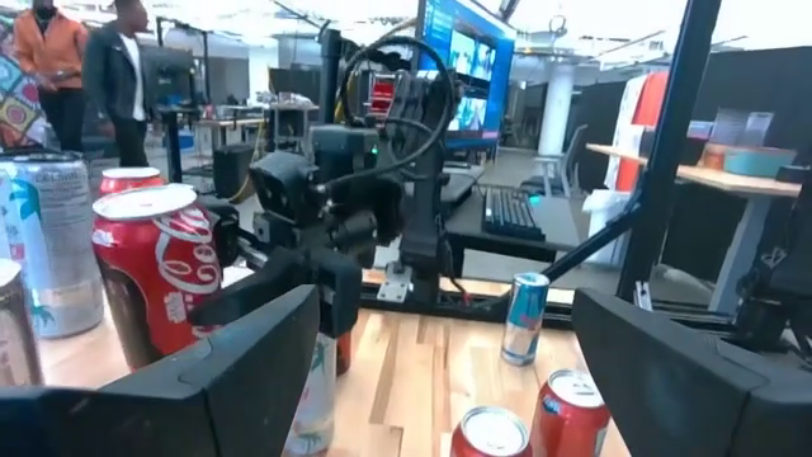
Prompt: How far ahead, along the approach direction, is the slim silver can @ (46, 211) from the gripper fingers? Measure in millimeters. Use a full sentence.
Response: Projected onto the approach axis, the distance from the fingertips to the slim silver can @ (46, 211) comes to 212 millimeters.

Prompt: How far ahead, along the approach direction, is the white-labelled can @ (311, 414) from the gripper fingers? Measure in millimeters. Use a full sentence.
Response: Projected onto the approach axis, the distance from the fingertips to the white-labelled can @ (311, 414) comes to 231 millimeters.

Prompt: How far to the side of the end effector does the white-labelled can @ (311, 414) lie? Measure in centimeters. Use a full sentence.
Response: The left/right gap between the gripper fingers and the white-labelled can @ (311, 414) measures 11.1 centimeters to the left.

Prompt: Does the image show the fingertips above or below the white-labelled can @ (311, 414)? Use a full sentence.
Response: In the image, the fingertips are above the white-labelled can @ (311, 414).

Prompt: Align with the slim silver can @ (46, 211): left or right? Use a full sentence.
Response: In this image, the slim silver can @ (46, 211) sits on the gripper's left.

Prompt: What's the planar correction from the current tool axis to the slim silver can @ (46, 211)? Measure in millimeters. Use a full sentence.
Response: The alignment correction needed for the slim silver can @ (46, 211) in the gripper's own frame is 300 millimeters to the left and 39 millimeters down.

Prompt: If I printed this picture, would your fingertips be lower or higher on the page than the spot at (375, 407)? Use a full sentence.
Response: In the picture, the fingertips appear higher than the spot at (375, 407).

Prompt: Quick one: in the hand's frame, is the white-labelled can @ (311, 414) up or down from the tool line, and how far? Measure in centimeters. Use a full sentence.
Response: The gripper's vertical error to the white-labelled can @ (311, 414), expressed in its own frame, is 26.0 centimeters down.

